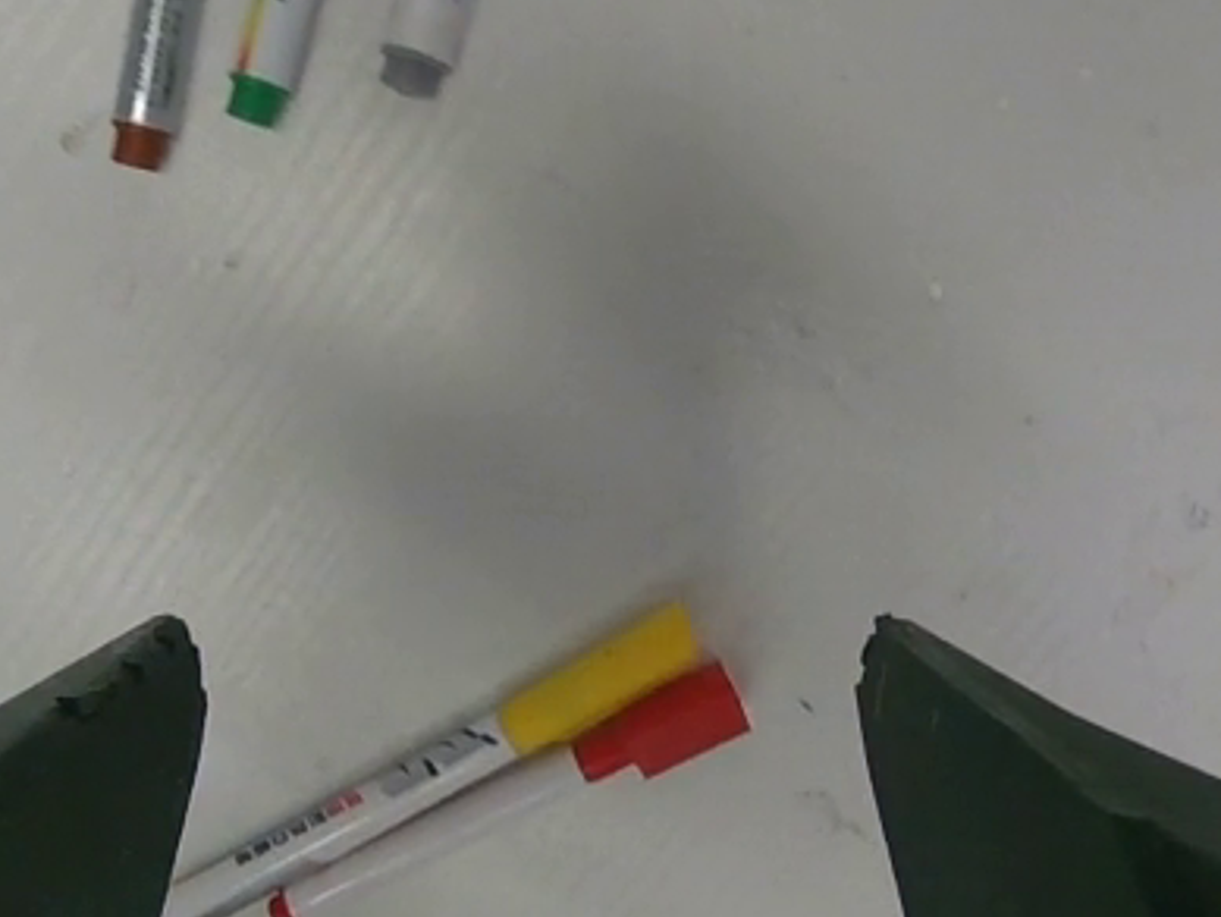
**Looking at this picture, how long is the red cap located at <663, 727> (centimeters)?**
About 3.4 cm, I think.

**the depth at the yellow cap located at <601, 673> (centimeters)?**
Its depth is about 23.6 cm.

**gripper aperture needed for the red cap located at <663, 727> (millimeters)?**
It measures about 14 mm.

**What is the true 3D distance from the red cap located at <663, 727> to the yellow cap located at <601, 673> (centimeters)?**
Roughly 1.6 cm in a straight line.

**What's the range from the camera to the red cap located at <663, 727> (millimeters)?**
Close to 234 mm.

